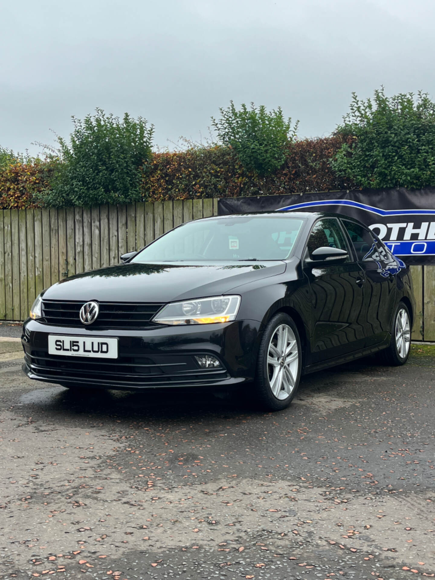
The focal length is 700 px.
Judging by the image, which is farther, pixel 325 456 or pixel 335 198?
pixel 335 198

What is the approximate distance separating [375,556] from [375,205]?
283 inches

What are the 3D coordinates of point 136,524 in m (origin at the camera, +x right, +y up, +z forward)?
(-0.35, -1.01, 3.01)

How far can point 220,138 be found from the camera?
10570 mm

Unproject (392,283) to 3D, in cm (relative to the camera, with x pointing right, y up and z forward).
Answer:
(181, 7, 722)

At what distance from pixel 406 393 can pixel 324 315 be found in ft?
3.25

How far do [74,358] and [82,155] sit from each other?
6.96 metres

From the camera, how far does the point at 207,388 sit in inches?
185

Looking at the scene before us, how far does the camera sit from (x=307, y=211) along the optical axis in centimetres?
666

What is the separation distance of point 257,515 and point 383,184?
22.9ft

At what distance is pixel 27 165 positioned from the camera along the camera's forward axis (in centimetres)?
1237

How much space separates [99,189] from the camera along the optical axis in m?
11.1

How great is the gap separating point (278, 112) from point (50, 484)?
25.7 feet

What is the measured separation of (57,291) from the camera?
207 inches

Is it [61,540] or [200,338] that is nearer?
[61,540]

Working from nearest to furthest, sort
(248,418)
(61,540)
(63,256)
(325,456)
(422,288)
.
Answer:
1. (61,540)
2. (325,456)
3. (248,418)
4. (422,288)
5. (63,256)

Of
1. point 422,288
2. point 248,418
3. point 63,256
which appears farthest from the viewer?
point 63,256

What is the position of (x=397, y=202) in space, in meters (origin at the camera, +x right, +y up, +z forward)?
(2.38, 1.15, 9.23)

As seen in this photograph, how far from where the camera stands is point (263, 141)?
10078 millimetres

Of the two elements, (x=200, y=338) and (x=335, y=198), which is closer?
(x=200, y=338)

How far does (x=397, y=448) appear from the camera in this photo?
4.20 meters

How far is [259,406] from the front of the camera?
16.6ft

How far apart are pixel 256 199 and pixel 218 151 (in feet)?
3.77
